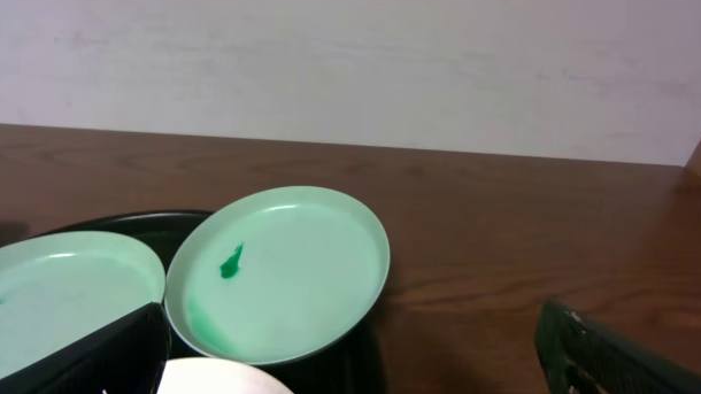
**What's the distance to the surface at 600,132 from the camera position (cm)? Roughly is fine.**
It's roughly 56cm from the lens.

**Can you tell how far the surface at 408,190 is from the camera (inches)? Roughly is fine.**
Its depth is about 19in.

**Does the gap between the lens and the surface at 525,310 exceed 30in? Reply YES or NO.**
NO

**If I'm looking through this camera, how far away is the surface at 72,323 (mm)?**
Estimated at 275mm.

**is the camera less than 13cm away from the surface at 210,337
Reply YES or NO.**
NO

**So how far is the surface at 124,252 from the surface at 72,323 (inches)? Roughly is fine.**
It's about 3in.

